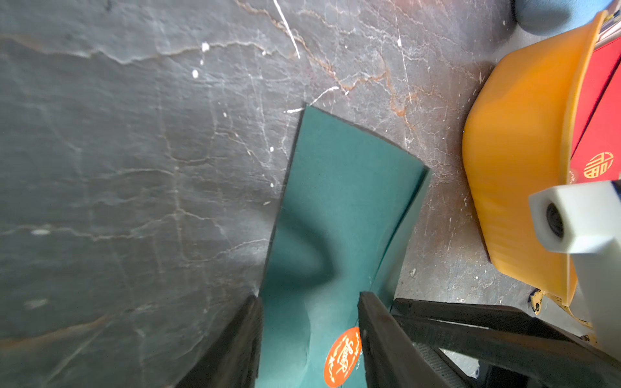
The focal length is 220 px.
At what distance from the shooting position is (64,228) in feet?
0.20

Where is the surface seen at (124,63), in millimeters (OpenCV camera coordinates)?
(-56, -34, 65)

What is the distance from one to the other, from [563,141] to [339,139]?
5.53 inches

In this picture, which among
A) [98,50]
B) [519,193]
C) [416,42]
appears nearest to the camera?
[98,50]

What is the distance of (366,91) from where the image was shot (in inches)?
4.83

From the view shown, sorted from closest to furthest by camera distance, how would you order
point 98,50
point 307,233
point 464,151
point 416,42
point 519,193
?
point 98,50
point 307,233
point 416,42
point 519,193
point 464,151

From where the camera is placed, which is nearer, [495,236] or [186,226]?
[186,226]

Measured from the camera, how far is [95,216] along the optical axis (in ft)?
0.21

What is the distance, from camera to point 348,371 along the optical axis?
132mm

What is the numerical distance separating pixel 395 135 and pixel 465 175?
11.5 centimetres

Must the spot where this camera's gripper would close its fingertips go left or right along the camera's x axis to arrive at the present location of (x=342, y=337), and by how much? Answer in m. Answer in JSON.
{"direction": "right", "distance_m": 0.019}

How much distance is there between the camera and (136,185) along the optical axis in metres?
0.07

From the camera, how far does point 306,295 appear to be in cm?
11.0

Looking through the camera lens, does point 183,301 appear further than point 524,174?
No

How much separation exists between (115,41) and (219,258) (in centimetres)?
7.3

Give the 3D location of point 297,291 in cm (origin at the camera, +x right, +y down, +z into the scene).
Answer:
(-0.6, 4.9, 10.7)

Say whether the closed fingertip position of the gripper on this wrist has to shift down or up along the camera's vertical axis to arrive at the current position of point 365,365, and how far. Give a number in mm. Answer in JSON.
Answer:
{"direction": "down", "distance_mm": 17}

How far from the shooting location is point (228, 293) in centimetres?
8.9

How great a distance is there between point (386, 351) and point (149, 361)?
3.17 inches

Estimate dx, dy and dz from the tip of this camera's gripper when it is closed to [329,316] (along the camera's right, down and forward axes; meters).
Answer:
(0.011, 0.017, 0.024)

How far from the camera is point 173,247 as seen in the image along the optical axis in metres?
0.08

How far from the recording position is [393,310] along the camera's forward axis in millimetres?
148

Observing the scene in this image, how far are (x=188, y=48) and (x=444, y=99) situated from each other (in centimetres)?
17.9

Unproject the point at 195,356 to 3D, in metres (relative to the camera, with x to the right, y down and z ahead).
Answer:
(-0.044, 0.062, 0.084)

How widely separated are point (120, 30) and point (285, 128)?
0.193 ft

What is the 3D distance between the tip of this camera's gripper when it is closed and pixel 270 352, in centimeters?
3.0

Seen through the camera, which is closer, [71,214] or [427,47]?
[71,214]
